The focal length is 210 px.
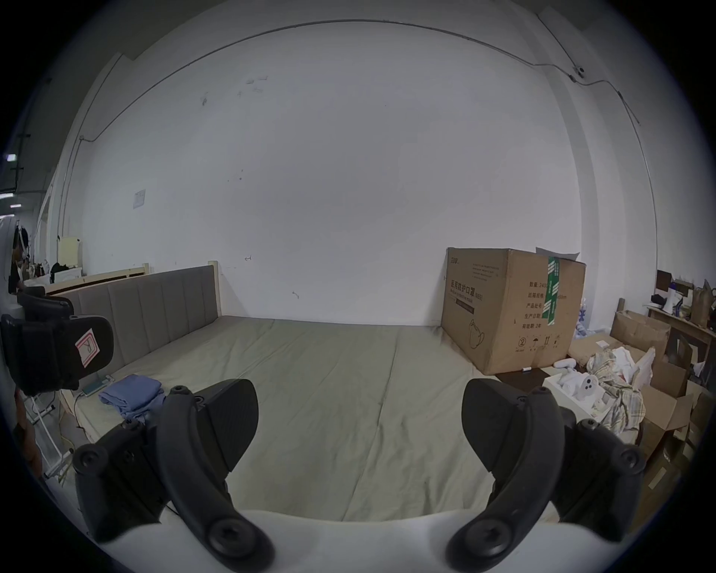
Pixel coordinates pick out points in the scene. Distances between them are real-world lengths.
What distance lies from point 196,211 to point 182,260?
1.256 feet

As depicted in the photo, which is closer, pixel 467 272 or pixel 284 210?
pixel 467 272

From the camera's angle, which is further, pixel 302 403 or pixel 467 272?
pixel 467 272

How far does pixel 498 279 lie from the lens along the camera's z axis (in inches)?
26.91

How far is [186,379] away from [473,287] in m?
1.240

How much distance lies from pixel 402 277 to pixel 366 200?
50.4cm

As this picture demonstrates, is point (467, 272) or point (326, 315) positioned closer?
point (467, 272)

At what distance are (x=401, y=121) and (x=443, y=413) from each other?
1.546 m

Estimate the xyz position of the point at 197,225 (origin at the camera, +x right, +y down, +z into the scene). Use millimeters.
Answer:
(-1163, -446, 1203)

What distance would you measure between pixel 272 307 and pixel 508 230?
1.666 m

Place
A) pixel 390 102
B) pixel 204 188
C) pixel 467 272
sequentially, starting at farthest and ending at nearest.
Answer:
pixel 204 188 > pixel 390 102 > pixel 467 272

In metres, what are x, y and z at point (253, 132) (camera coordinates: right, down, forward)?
(-0.728, -1.072, 1.095)

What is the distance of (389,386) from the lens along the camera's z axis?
0.660 m

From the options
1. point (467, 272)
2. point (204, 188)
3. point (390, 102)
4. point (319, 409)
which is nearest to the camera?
point (319, 409)

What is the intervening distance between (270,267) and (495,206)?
4.973 feet

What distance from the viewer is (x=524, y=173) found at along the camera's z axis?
1085 mm

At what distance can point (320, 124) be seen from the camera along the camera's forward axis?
3.590 feet

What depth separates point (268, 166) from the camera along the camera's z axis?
3.757ft

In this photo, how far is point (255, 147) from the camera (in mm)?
1118

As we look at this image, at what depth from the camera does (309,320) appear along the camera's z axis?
4.292 feet

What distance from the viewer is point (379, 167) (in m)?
1.143

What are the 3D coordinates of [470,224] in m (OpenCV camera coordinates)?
(0.707, -0.392, 1.182)

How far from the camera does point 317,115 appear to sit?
3.549 ft
